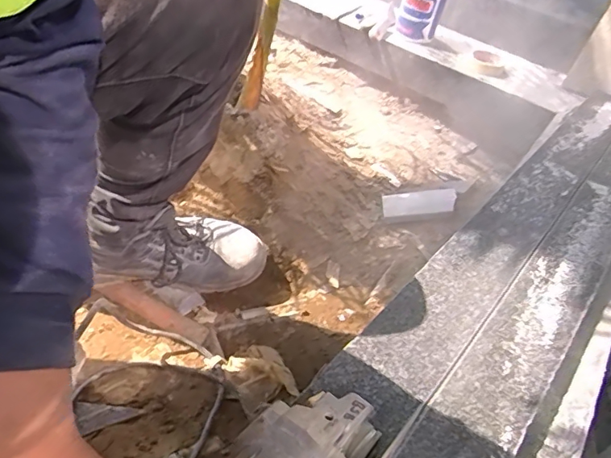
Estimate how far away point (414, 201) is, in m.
0.947
